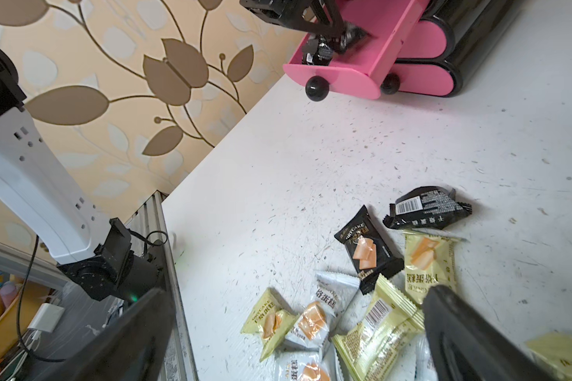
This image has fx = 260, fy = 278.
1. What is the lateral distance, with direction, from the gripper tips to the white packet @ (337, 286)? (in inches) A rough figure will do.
2 in right
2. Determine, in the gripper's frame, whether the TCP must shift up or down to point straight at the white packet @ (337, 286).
down
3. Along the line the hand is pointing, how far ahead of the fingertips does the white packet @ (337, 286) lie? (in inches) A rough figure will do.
5 in
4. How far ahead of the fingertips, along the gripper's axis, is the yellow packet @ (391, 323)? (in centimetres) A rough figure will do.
8 cm
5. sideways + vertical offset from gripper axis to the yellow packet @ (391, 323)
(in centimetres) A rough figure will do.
9 cm right; 13 cm down
